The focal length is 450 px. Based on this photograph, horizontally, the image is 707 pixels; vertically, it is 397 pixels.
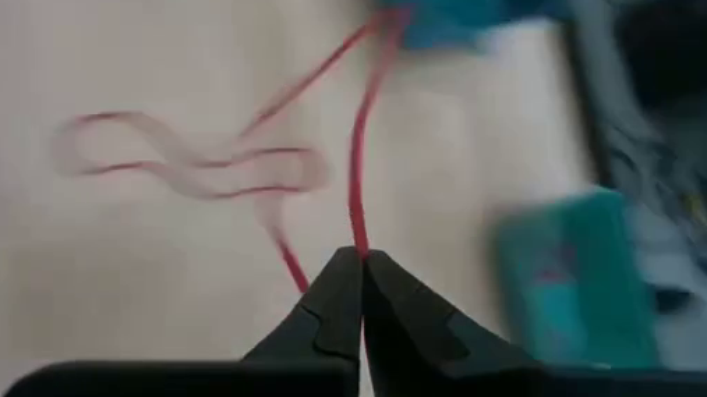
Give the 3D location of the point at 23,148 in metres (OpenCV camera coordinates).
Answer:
(-0.162, -0.025, 0.210)

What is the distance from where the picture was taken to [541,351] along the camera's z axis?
361 mm

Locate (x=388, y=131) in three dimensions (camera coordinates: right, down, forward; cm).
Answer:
(2.5, -4.9, 33.5)

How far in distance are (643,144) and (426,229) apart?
2.318 meters

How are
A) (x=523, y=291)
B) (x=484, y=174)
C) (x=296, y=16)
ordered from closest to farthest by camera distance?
(x=296, y=16) < (x=523, y=291) < (x=484, y=174)

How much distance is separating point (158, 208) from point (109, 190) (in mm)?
26

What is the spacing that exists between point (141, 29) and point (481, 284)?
303mm

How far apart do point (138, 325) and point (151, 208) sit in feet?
0.204

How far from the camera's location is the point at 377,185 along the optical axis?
12.78 inches

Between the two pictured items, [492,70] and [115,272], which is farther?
[492,70]

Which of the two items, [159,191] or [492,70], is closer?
[159,191]

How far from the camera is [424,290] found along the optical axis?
8.4 centimetres

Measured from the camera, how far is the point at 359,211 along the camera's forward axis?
0.314 meters

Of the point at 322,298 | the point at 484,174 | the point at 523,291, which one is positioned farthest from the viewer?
the point at 484,174

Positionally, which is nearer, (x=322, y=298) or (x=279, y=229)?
(x=322, y=298)

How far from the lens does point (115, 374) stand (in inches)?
1.33

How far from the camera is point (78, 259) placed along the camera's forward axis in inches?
8.62

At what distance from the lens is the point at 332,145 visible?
0.308 m

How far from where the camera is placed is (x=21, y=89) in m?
0.212

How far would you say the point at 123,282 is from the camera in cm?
22.9

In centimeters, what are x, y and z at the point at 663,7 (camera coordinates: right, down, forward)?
(140.1, -86.9, 211.6)

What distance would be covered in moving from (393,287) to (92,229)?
7.82 inches

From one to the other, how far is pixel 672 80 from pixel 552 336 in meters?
2.247
